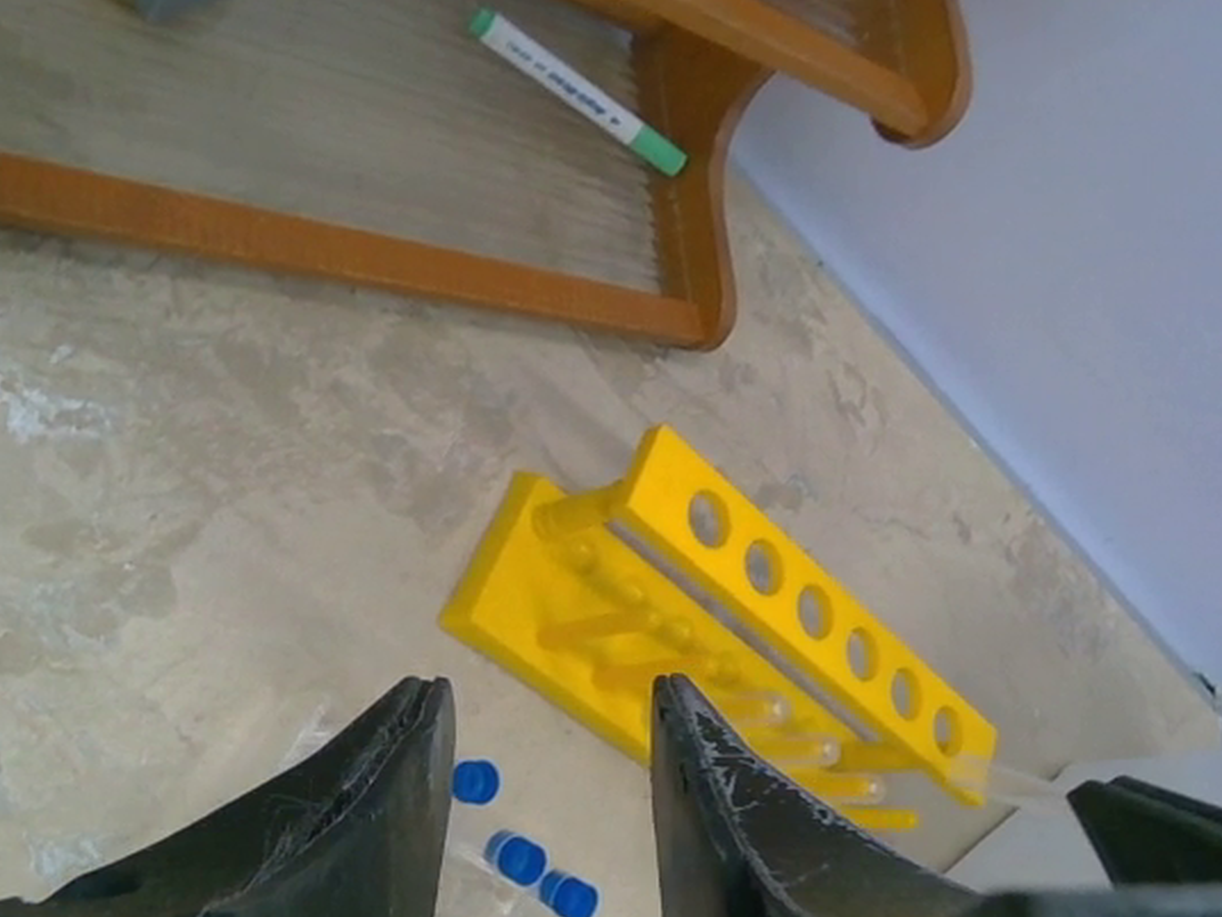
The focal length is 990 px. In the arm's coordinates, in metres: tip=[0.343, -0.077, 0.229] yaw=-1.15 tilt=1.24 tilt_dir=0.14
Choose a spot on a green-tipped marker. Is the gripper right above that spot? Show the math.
Green-tipped marker: at (495, 30)
Where the gripper would land: (141, 759)
Gap right in the picture ~ 0.091 m
Gap up in the picture ~ 0.310 m
Picture right, in the arm's axes = (cos(yaw), sin(yaw)) = (cos(-1.15), sin(-1.15)) = (0.408, -0.913)
Picture up, in the arm's axes = (-sin(yaw), cos(yaw)) = (0.913, 0.408)
Move = gap right * picture right + gap up * picture up = 0.091 * (0.408, -0.913) + 0.310 * (0.913, 0.408) = (0.320, 0.043) m
Target = tip + move = (0.343, -0.077) + (0.320, 0.043) = (0.663, -0.034) m
Distance to move = sqrt(0.320**2 + 0.043**2) = 0.323 m
Lined up (within 0.02 m)? 0.323 >= 0.02, so no
